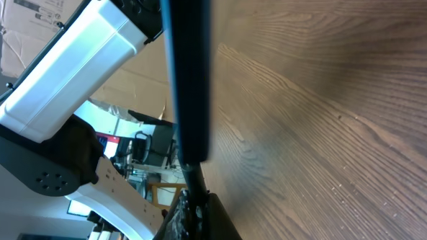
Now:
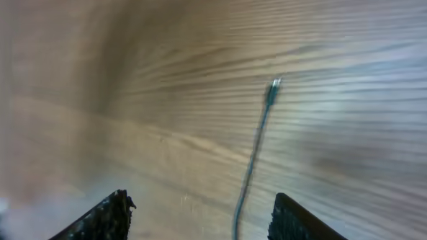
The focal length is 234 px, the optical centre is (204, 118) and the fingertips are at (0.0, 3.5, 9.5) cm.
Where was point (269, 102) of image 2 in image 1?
out of view
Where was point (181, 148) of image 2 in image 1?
[361, 134]
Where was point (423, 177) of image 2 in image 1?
out of view
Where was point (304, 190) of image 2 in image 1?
out of view
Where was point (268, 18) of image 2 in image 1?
out of view
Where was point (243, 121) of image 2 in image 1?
out of view
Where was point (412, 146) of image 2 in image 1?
out of view
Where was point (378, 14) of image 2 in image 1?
out of view
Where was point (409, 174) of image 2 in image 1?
out of view
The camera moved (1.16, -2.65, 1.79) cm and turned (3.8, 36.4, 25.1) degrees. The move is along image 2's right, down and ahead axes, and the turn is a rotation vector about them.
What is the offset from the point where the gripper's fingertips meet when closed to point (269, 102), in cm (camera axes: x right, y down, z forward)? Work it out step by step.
Same point in image 1: out of view, so can't triangulate
Estimated depth ~ 25.9 cm
Right of the camera = (x - centre x) * depth / focal length = (269 - 204) * 25.9 / 234 = 7.2 cm
Down from the camera = (y - centre y) * depth / focal length = (102 - 118) * 25.9 / 234 = -1.8 cm
Offset = (right, down, depth) - fingertips = (7.2, -1.8, 25.9) - (0.0, 3.5, 9.5) = (7.2, -5.3, 16.4) cm
Between the fingers? no
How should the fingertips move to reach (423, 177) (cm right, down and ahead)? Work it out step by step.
Same point in image 1: out of view, so can't triangulate
Estimated depth ~ 18.9 cm
Right of the camera = (x - centre x) * depth / focal length = (423 - 204) * 18.9 / 234 = 17.7 cm
Down from the camera = (y - centre y) * depth / focal length = (177 - 118) * 18.9 / 234 = 4.8 cm
Offset = (right, down, depth) - fingertips = (17.7, 4.8, 18.9) - (0.0, 3.5, 9.5) = (17.7, 1.3, 9.4) cm
Between the fingers? no
